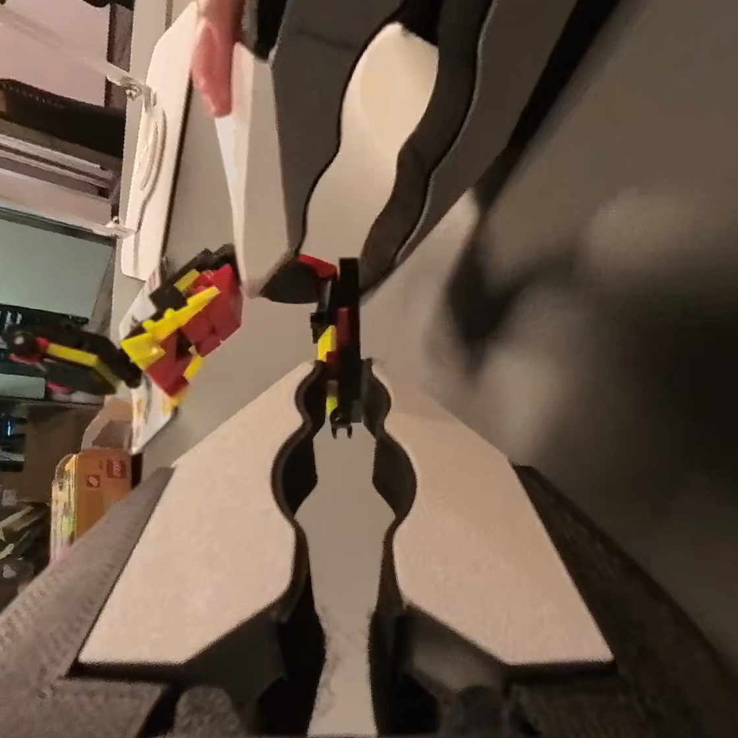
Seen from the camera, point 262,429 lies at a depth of 10 cm.
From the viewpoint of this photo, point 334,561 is 20 cm away.
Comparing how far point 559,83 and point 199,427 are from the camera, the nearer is point 559,83.
